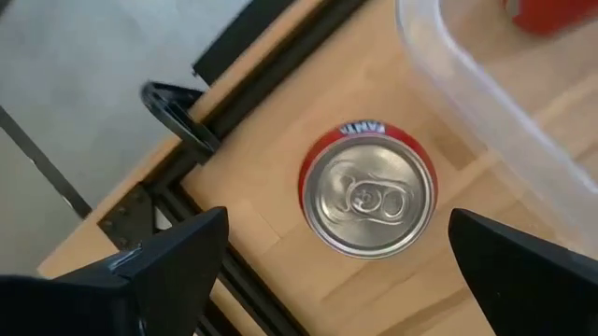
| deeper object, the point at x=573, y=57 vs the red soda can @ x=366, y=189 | point at x=573, y=57 |
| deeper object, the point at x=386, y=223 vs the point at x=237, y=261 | point at x=237, y=261 |
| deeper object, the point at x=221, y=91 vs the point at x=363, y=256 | point at x=221, y=91 |
